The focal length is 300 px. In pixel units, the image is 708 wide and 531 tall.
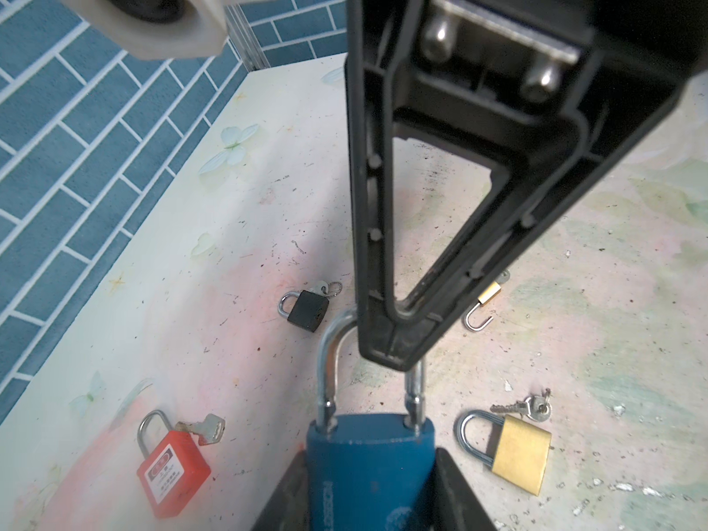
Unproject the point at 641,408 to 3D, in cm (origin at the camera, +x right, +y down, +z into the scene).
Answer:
(17.7, 8.1, 16.7)

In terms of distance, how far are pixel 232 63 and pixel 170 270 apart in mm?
457

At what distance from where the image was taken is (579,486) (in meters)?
0.158

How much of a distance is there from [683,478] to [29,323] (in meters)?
0.652

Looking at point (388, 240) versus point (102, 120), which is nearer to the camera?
point (388, 240)

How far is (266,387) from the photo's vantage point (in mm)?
263

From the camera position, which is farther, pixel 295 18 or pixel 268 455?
pixel 295 18

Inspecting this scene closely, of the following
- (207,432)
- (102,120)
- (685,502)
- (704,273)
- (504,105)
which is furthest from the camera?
(102,120)

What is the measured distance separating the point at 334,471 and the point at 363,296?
4.6cm

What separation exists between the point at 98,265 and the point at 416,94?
0.558m

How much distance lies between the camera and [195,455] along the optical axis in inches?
9.56

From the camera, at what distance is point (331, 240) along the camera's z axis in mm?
328

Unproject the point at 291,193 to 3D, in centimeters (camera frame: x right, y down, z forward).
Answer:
(-7.9, -8.3, 39.4)

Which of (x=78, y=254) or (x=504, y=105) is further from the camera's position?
(x=78, y=254)

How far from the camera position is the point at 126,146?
489 millimetres

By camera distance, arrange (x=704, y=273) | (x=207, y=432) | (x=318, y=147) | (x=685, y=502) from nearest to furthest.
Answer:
(x=685, y=502), (x=704, y=273), (x=207, y=432), (x=318, y=147)

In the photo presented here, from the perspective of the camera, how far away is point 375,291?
0.078 meters

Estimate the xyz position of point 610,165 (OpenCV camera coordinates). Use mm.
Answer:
(52, -19, 59)

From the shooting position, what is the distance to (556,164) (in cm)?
6.3

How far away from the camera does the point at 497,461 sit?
17.1 centimetres

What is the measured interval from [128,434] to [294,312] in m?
0.196

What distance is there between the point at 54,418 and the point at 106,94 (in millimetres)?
406

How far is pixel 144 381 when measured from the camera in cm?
31.5
